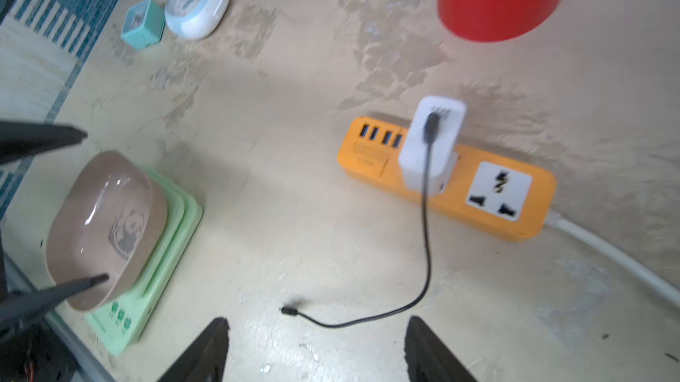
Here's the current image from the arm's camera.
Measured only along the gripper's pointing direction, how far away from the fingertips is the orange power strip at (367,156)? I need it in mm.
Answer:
164 mm ahead.
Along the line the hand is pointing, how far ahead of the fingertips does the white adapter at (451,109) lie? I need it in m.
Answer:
0.115 m forward.
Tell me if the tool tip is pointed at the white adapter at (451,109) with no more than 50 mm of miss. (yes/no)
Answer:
No
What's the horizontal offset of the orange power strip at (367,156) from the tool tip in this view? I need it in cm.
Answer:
Roughly 4.3 cm to the right for the orange power strip at (367,156).
